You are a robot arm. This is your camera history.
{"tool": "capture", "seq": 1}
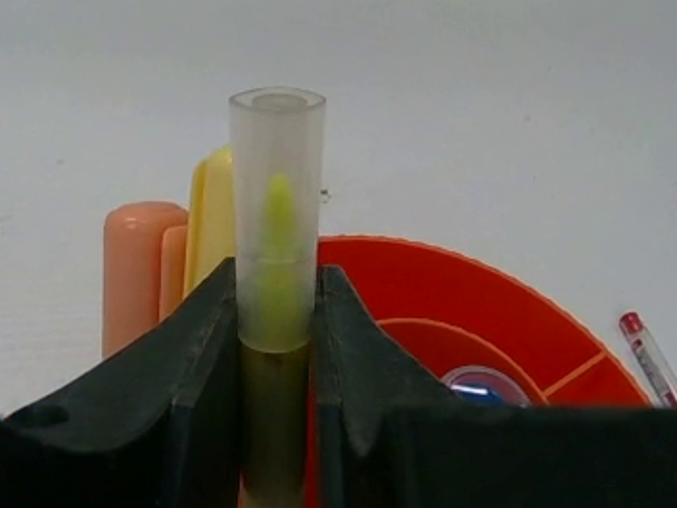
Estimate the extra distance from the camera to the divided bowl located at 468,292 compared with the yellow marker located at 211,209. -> approximately 0.067 m
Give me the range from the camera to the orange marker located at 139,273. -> approximately 0.162 m
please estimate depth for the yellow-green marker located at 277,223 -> approximately 0.111 m
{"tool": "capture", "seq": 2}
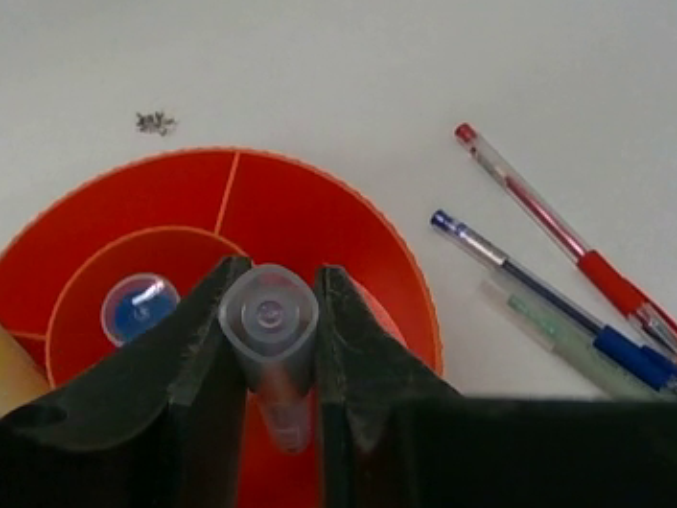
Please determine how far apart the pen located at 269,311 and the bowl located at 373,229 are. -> approximately 0.142 m
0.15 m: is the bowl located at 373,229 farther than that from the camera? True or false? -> true
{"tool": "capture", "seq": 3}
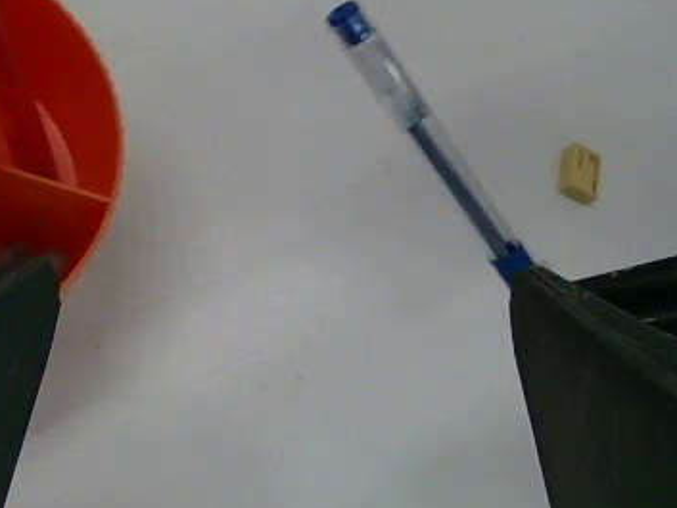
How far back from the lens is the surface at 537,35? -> approximately 0.500 m
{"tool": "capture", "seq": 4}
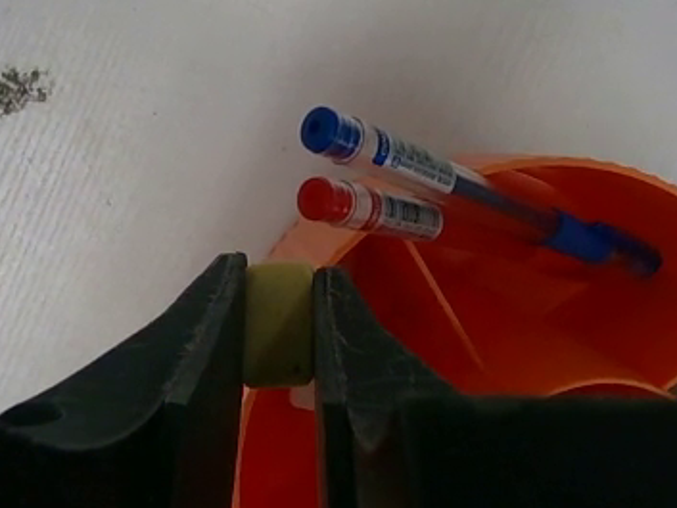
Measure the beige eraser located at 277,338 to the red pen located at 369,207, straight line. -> approximately 0.030 m
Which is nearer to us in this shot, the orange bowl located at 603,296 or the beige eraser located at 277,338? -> the beige eraser
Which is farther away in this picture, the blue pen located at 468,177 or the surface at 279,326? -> the blue pen located at 468,177
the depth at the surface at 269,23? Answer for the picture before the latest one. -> approximately 0.400 m
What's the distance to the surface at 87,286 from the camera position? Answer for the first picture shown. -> approximately 0.299 m
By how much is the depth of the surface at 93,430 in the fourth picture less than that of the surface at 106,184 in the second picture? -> 0.177 m
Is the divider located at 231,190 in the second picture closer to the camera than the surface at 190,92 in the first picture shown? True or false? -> true
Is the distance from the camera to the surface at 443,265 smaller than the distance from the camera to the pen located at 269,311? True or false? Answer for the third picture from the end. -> false
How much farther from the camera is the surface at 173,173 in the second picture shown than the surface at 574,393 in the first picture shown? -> 0.043 m
